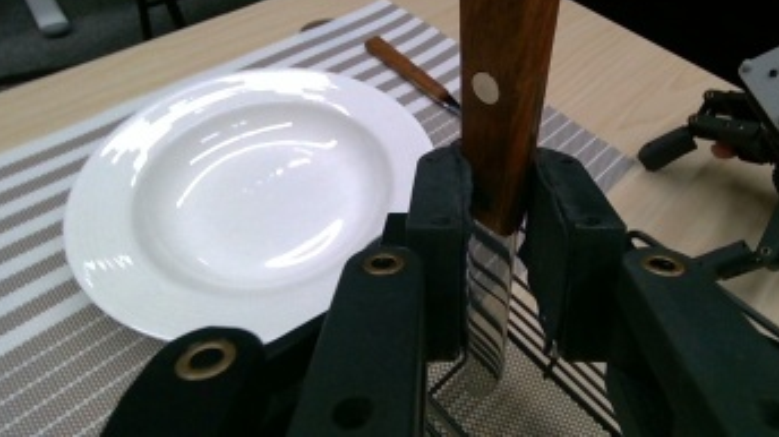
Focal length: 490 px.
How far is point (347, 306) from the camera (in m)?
0.061
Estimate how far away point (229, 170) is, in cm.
32.7
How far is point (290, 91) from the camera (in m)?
0.353
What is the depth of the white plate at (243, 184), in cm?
30.8
